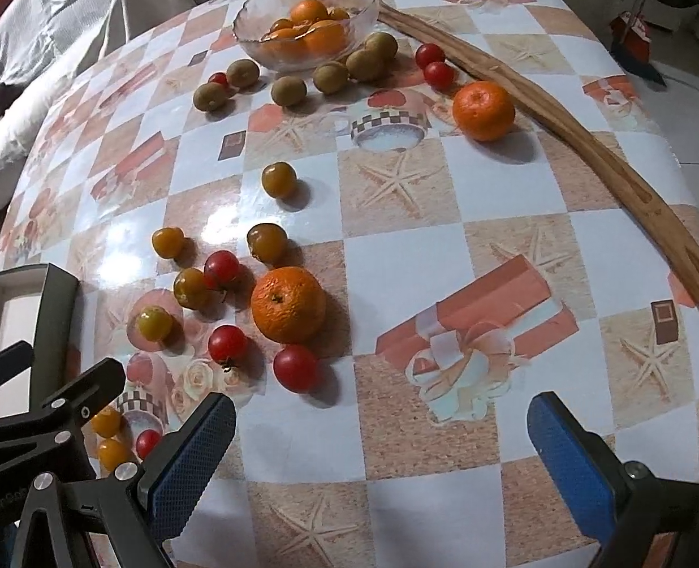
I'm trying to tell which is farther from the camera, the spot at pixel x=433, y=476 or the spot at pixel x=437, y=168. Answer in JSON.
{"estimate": "spot at pixel x=437, y=168"}
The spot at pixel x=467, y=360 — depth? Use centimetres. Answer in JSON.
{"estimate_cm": 15.9}
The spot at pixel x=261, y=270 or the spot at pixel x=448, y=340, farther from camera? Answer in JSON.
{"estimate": "spot at pixel x=261, y=270"}
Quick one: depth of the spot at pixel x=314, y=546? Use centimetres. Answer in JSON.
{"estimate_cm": 14.3}
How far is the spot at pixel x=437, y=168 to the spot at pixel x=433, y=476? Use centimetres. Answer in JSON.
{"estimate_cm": 16.9}
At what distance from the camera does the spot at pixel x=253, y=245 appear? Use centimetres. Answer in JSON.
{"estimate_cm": 18.1}
